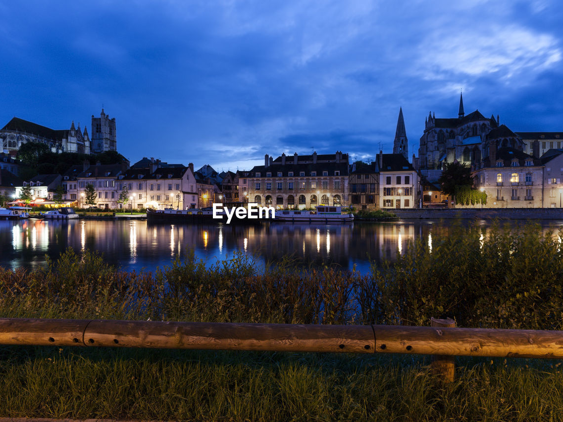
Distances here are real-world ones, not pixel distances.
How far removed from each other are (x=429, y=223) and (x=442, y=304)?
40.7 meters

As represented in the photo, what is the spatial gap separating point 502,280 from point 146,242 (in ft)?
72.5

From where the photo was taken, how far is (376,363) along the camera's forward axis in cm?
336

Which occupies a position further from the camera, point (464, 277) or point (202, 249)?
point (202, 249)

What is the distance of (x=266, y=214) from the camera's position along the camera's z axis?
45.7m

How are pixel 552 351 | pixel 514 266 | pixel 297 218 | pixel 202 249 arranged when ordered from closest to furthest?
pixel 552 351
pixel 514 266
pixel 202 249
pixel 297 218

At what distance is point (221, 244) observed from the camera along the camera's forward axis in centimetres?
2158

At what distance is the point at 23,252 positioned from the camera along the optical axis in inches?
701

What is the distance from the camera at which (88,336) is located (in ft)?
8.89

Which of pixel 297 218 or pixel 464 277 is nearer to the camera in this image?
pixel 464 277

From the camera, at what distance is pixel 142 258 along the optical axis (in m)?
15.9

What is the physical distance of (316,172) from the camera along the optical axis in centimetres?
6375

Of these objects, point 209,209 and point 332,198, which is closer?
point 209,209

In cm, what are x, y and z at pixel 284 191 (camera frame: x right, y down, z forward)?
(68, -399, 6521)

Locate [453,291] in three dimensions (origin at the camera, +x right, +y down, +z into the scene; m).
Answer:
(2.74, 1.29, 4.91)

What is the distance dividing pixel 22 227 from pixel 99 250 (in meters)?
24.4

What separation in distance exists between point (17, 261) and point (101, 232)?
15638mm

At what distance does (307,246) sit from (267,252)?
3680 mm

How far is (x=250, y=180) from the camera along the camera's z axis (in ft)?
220

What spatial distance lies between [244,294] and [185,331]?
339cm

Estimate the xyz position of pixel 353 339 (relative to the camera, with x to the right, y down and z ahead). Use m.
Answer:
(0.58, 1.02, 2.48)

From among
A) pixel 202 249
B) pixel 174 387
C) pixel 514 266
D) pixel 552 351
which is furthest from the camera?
pixel 202 249

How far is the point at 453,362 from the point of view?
2.66 meters
